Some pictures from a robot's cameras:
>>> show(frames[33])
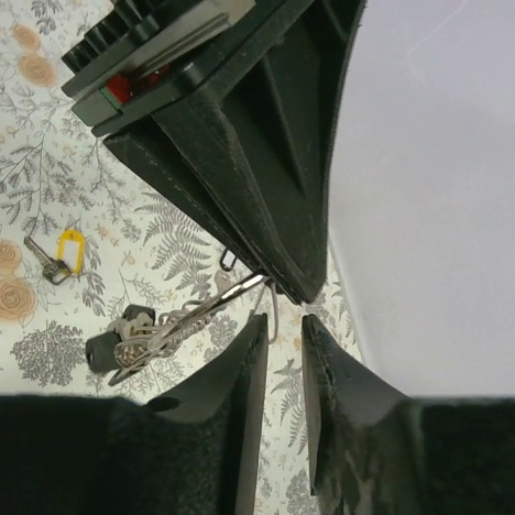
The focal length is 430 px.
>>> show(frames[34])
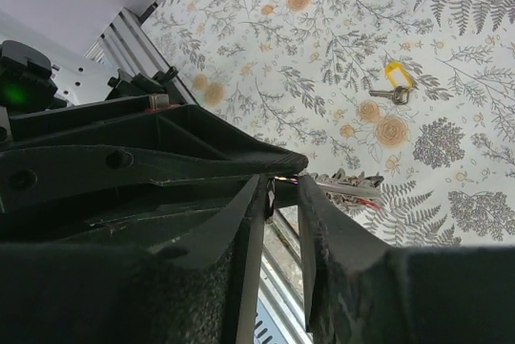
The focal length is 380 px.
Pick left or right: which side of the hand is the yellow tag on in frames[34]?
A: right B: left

A: right

